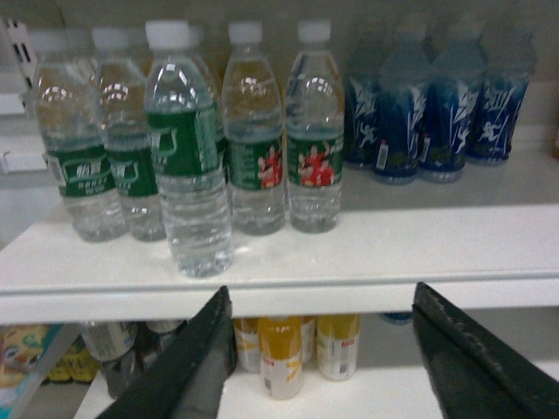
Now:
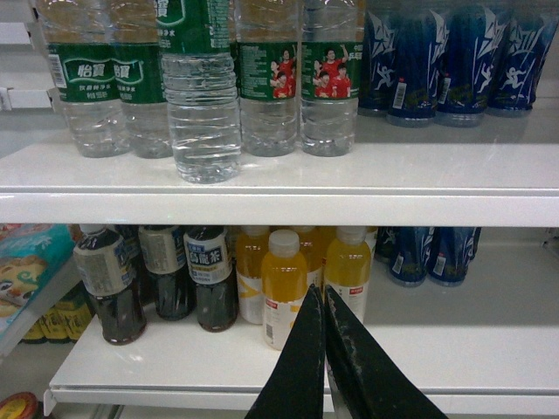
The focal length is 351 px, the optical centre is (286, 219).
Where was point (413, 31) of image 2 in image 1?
[392, 102]
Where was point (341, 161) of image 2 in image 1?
[328, 239]
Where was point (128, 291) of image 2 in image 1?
[131, 352]
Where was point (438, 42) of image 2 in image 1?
[415, 110]
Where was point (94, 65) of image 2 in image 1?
[91, 163]
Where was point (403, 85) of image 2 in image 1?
[386, 147]
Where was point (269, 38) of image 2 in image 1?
[255, 138]
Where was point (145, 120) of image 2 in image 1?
[141, 210]
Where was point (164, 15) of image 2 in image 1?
[157, 146]
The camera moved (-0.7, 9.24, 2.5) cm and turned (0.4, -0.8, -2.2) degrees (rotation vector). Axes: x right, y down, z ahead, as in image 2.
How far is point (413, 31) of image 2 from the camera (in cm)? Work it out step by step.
Match in image 1: (392, 102)
Lens distortion: small
Without the rotation = (392, 102) rotated by (-0.4, 0.8, 2.2) degrees = (402, 108)
Shift in y = 108 − 31 = 77 px
Pixels from centre = 108 − 219 = -111 px
Depth = (focal length × move down − pixels from centre × move ahead) ÷ shift = (351 × 9.24 − (-111) × 2.5) ÷ 77 = (3243.24 − (-277.5)) ÷ 77 = 3520.74 ÷ 77 = 45.7 cm
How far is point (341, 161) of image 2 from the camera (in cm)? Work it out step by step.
Match in image 1: (328, 239)
Lens distortion: small
Without the rotation = (328, 239) rotated by (-0.4, 0.8, 2.2) degrees = (332, 243)
Shift in y = 243 − 161 = 82 px
Pixels from centre = 243 − 219 = 24 px
Depth = (focal length × move down − pixels from centre × move ahead) ÷ shift = (351 × 9.24 − 24 × 2.5) ÷ 82 = (3243.24 − 60) ÷ 82 = 3183.24 ÷ 82 = 38.8 cm
